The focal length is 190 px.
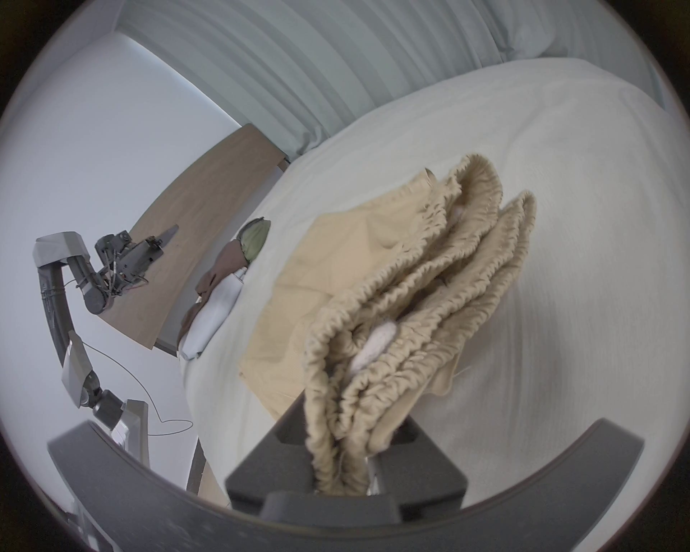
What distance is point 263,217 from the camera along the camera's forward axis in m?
0.601

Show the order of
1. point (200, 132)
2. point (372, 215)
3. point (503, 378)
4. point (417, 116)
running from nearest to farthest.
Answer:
point (503, 378), point (372, 215), point (417, 116), point (200, 132)

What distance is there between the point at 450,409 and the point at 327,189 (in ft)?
1.451

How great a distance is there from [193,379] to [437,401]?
522 millimetres

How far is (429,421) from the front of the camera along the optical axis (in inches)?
3.49

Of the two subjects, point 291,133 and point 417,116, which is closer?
point 417,116

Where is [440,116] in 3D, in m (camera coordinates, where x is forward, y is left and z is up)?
(0.301, -0.211, 0.350)

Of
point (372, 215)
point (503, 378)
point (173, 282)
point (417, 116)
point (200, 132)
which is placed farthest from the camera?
point (200, 132)

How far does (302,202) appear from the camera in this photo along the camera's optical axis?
480 millimetres

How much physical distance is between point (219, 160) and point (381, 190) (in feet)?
3.900

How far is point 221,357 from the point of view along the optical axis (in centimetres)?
30.0

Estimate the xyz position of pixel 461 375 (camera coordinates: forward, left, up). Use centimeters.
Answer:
(9.3, -7.0, -5.9)

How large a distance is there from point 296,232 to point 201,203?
34.42 inches

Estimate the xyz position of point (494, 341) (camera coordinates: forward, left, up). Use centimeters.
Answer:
(9.0, -9.0, -3.9)

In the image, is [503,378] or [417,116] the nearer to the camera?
[503,378]

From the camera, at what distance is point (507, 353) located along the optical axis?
81mm

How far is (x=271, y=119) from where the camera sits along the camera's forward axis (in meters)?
0.975

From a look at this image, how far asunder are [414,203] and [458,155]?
0.117 meters

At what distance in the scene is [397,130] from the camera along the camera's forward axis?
38.9cm

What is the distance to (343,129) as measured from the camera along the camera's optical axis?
95.4cm

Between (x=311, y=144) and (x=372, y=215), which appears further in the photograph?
(x=311, y=144)

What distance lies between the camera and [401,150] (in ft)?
0.998

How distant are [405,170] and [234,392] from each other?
0.417 metres
